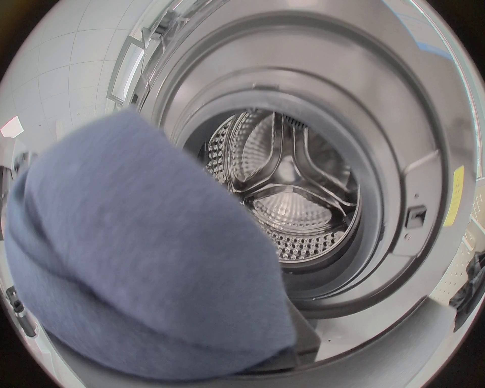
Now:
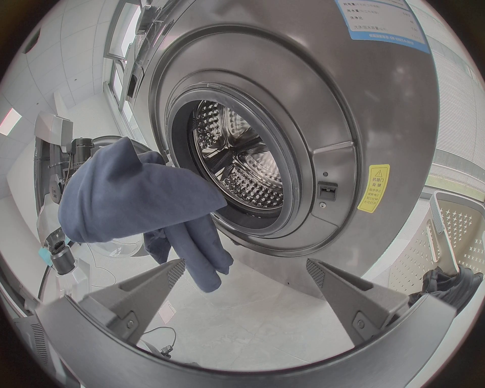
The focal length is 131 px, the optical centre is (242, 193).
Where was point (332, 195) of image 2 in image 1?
[419, 221]
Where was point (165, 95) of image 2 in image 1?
[175, 114]
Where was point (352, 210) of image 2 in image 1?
[437, 230]
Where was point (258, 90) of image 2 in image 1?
[335, 92]
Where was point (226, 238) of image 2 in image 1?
hidden
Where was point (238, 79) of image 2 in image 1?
[303, 78]
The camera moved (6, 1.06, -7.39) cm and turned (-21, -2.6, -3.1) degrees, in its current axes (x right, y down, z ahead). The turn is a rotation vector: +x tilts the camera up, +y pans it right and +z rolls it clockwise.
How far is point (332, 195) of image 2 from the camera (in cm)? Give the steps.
In image 1: (419, 221)
Lens distortion: too large to triangulate
Estimated depth ≈ 12.8 cm
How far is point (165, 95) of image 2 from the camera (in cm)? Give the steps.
In image 1: (175, 114)
Lens distortion: too large to triangulate
Estimated depth ≈ 18.6 cm
